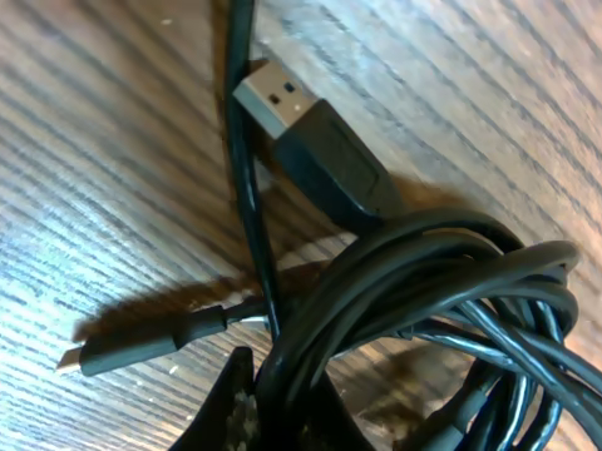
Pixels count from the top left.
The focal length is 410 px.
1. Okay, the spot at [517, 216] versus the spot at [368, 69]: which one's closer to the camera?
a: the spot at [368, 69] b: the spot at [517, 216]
a
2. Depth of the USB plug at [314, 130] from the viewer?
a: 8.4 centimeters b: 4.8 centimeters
a
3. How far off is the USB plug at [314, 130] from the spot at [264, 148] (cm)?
1.4 centimeters.
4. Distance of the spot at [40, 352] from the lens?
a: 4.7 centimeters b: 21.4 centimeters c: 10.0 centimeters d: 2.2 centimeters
c
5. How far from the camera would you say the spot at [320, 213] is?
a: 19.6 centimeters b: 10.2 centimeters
b
